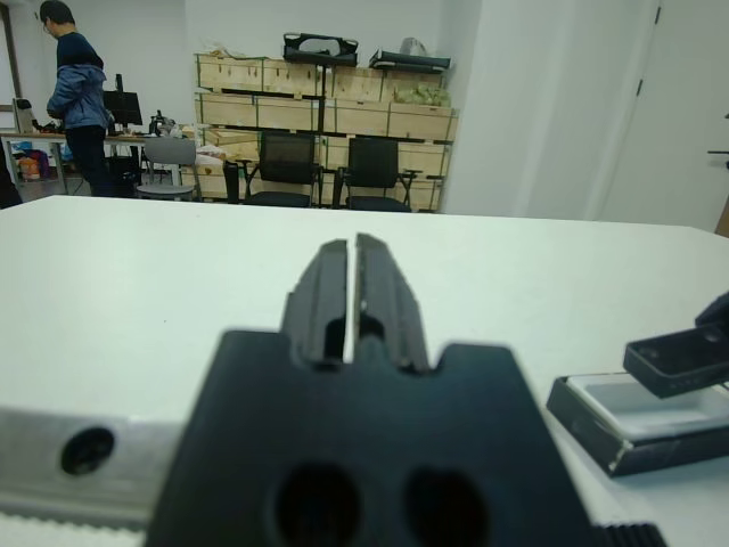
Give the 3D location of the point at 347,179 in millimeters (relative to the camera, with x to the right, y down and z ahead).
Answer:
(2, -900, 3136)

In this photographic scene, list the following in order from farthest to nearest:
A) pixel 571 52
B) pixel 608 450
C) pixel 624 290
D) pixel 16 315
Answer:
pixel 571 52 > pixel 624 290 > pixel 16 315 > pixel 608 450

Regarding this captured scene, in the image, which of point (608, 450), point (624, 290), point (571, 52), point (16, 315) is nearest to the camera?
point (608, 450)

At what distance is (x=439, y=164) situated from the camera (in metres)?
3.35

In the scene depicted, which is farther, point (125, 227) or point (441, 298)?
point (125, 227)

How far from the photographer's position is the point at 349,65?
3163 mm

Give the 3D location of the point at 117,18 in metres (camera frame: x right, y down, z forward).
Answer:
(-2.356, -2.634, 3.347)

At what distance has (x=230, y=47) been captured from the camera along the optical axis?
3.35m

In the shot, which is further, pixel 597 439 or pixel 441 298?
pixel 441 298

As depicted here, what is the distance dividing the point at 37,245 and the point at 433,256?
535 millimetres

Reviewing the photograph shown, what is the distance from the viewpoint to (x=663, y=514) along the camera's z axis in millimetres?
165

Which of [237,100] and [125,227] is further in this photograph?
[237,100]

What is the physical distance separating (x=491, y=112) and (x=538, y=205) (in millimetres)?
950

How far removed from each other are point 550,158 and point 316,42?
2.37 metres

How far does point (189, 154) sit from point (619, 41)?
12.062 ft

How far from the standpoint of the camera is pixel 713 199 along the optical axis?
215.6 cm

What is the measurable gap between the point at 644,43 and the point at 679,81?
0.49m

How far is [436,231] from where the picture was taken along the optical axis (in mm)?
590

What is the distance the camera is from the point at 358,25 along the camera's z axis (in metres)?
3.28

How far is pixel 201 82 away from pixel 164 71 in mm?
692

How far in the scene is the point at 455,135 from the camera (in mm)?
3148

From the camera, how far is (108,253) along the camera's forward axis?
1.394ft

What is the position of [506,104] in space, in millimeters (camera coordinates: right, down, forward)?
(1341, -1451, 2832)
